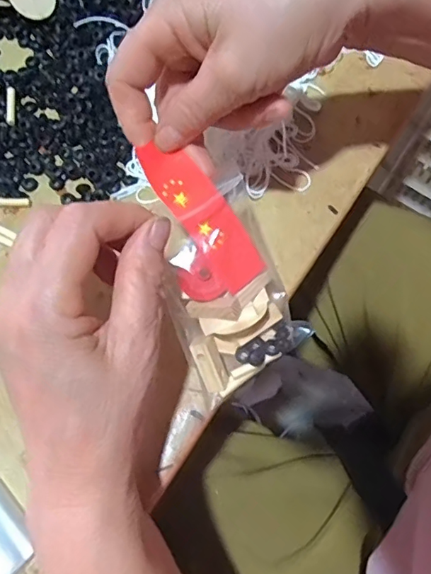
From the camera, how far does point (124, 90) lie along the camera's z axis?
242mm

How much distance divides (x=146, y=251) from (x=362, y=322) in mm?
288

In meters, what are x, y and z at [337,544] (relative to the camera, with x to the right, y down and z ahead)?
(0.096, 0.201, 0.398)

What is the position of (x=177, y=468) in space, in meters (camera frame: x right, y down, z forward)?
(-0.021, 0.099, 0.278)

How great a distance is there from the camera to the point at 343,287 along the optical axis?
0.446 meters

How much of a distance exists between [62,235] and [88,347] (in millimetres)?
47

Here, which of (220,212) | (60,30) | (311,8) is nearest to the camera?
(311,8)

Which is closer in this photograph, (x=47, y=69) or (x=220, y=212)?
(x=220, y=212)

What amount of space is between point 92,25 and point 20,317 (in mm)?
258

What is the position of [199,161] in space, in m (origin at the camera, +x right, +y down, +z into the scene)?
(-0.009, -0.066, 0.260)

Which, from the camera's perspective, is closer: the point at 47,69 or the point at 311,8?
the point at 311,8

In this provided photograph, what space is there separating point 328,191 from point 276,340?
112 millimetres

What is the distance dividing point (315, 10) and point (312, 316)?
326 mm

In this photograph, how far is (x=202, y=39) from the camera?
220 millimetres

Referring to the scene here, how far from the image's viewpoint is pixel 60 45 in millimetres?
363

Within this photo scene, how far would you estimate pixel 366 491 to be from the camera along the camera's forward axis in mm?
446

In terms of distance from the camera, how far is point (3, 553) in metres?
0.262

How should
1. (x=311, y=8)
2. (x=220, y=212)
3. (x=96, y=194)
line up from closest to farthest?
(x=311, y=8) < (x=220, y=212) < (x=96, y=194)

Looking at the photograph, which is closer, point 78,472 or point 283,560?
point 78,472

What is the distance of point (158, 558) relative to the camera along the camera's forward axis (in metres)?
0.242

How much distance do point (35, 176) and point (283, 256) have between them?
0.579 ft

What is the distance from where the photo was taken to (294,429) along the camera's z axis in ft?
3.282

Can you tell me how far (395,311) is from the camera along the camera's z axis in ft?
1.417
